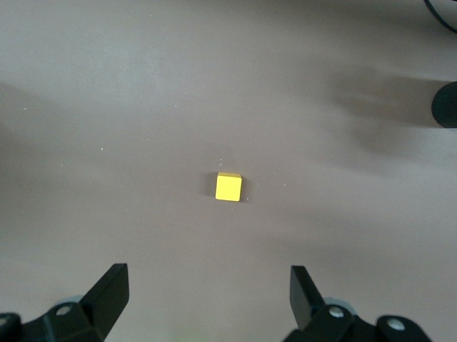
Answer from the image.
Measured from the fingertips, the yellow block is 0.406 meters away.
